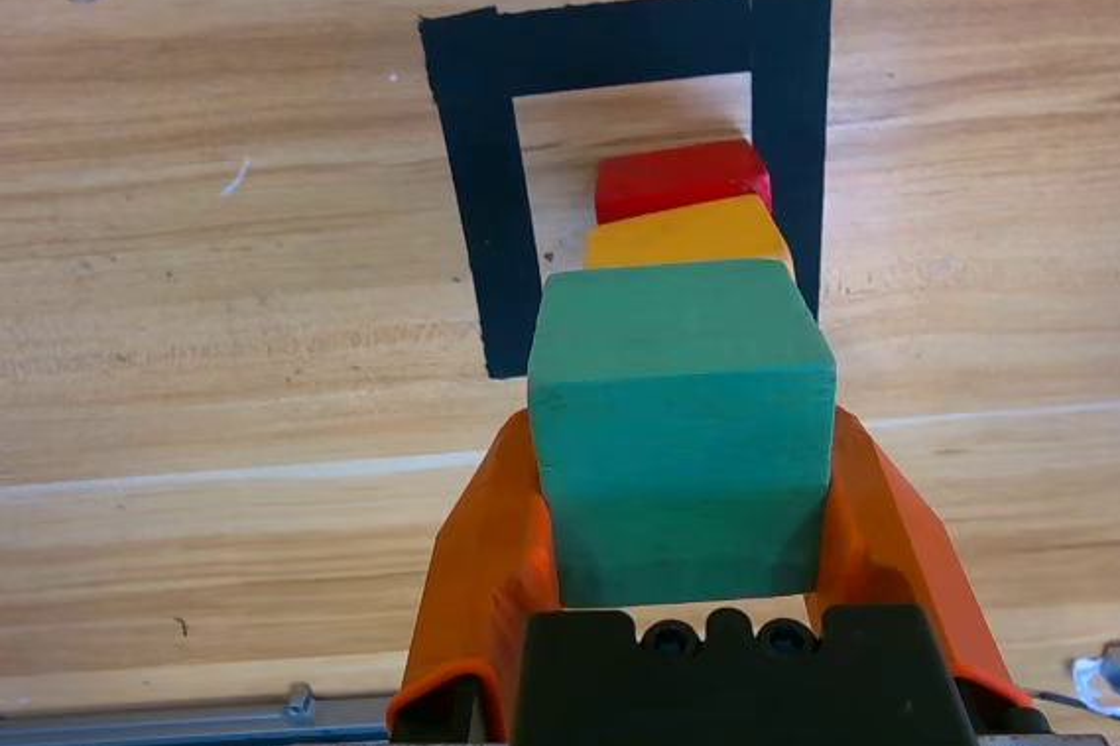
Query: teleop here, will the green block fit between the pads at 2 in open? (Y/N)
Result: Y
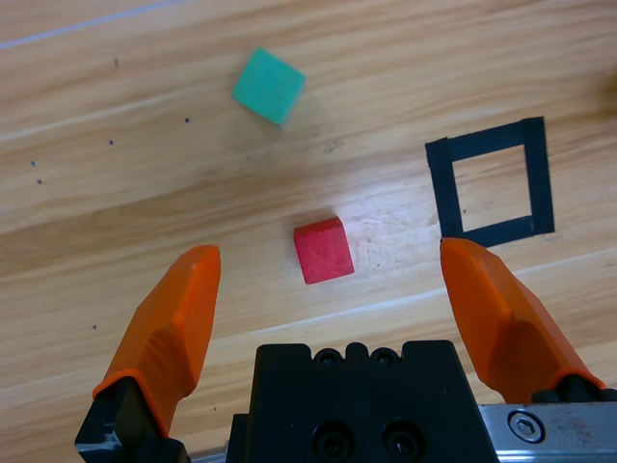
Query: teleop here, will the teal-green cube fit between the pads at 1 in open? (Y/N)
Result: N
